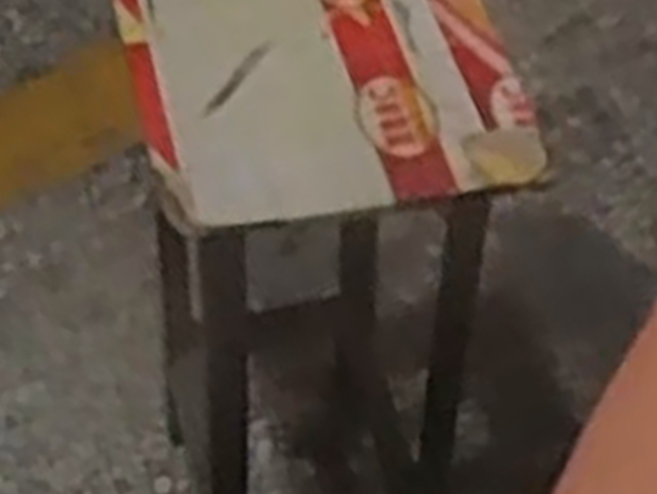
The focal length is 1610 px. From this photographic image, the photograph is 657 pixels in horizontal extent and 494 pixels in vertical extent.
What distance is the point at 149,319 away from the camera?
1550 millimetres

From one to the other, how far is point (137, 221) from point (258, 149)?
67.2 cm

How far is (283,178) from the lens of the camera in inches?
36.70

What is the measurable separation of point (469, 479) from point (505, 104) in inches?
21.87

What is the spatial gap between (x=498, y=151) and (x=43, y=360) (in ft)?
2.295

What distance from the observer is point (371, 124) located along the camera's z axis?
3.208 ft

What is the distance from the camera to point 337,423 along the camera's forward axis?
1.469 metres

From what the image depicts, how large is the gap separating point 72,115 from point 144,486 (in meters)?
0.473

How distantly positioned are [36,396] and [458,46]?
63.6 cm

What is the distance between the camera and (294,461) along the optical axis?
4.744 feet

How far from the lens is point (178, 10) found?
1.013 meters

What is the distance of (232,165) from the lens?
92.8 cm

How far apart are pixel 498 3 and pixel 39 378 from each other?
0.682m

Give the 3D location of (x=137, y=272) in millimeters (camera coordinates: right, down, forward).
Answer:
(-187, 25, 1574)

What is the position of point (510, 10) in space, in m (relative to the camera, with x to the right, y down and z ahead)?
(0.200, -0.262, 1.818)

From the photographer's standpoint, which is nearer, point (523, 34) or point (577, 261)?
point (577, 261)

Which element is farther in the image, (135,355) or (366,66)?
(135,355)

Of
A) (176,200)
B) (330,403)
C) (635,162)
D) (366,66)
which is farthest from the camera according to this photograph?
(635,162)

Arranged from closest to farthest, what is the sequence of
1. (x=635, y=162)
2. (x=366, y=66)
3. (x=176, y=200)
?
(x=176, y=200)
(x=366, y=66)
(x=635, y=162)

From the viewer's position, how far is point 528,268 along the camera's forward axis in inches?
60.81

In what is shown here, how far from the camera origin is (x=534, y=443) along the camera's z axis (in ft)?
4.812

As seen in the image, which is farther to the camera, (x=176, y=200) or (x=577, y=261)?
(x=577, y=261)

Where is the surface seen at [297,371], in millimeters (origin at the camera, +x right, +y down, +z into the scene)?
(-28, 110, 1429)
